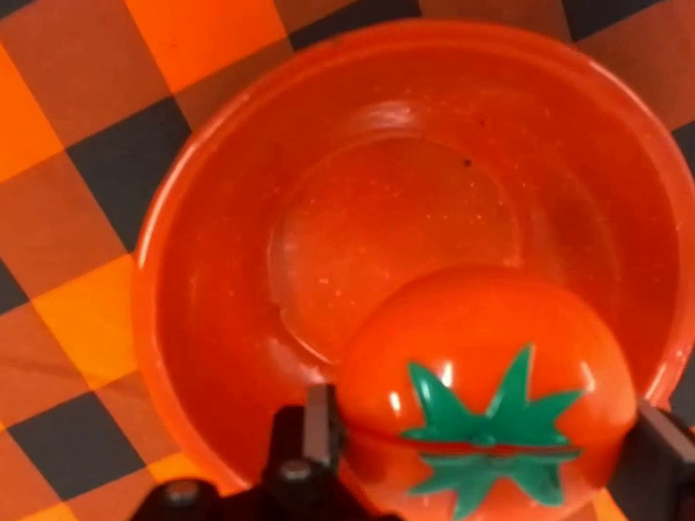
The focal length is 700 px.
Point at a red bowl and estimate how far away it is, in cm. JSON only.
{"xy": [438, 147], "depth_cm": 22.9}
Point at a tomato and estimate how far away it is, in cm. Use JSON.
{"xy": [485, 394], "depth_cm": 13.5}
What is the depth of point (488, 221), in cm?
23.9
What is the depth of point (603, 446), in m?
0.141
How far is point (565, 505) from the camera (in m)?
0.146
